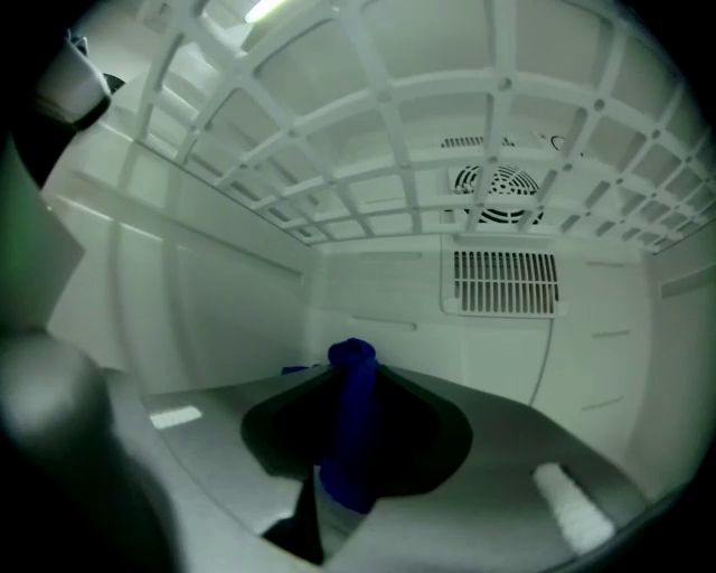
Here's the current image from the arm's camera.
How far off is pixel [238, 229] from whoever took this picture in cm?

9.7 centimeters

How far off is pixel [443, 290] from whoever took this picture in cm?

12.4 centimeters

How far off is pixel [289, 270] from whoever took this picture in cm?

14.0 centimeters

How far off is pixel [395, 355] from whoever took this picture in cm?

12.5 centimeters

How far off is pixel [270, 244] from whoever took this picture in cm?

12.1 centimeters

